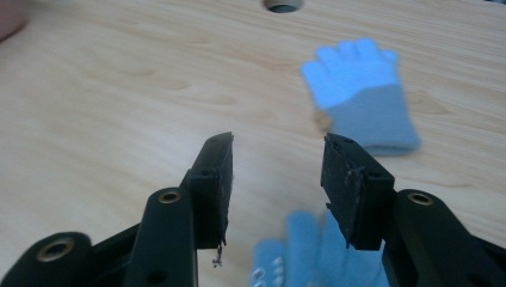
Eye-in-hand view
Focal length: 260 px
[request] What's the grasp width for the blue glove?
(a) 3 inches
(b) 5 inches
[reply] a
[request] Camera-to-blue glove range?
(a) 3 inches
(b) 8 inches
(c) 14 inches
(d) 5 inches
[reply] b
